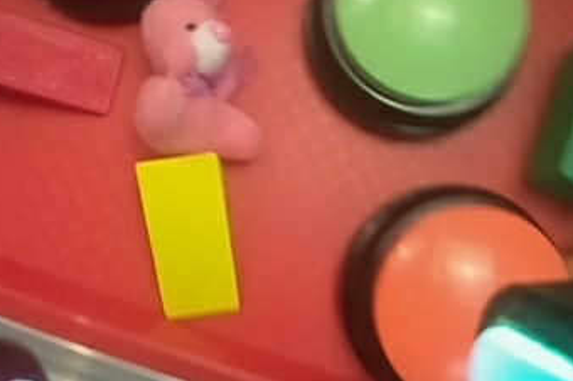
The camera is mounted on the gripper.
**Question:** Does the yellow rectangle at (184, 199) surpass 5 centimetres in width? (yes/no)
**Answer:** no

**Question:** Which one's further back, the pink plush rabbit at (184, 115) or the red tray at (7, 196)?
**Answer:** the red tray

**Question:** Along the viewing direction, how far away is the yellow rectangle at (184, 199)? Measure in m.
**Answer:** about 0.203 metres

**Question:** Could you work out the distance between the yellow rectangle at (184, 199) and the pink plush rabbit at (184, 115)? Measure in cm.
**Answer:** about 3.2 centimetres

